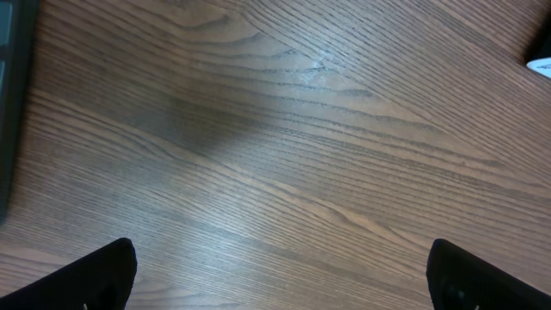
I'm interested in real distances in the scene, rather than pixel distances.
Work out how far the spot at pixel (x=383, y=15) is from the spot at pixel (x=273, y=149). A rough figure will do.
15 cm
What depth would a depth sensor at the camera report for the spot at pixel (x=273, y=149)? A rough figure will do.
27 cm
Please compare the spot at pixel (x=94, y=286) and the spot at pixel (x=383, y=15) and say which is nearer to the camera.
the spot at pixel (x=94, y=286)
